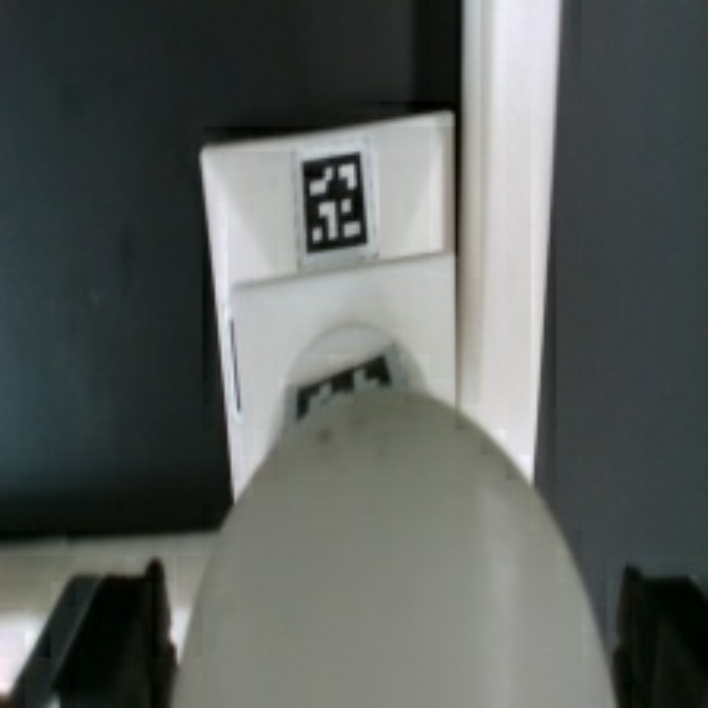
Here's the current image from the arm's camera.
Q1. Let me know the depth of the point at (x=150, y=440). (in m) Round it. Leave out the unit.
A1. 0.19

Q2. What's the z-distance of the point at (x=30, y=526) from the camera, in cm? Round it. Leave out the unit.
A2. 19

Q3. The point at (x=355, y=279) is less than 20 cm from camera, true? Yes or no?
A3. yes

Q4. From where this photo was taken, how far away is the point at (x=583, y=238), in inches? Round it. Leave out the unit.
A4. 8

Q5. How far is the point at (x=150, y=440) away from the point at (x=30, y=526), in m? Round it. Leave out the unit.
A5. 0.05

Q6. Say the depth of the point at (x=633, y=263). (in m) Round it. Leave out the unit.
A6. 0.20

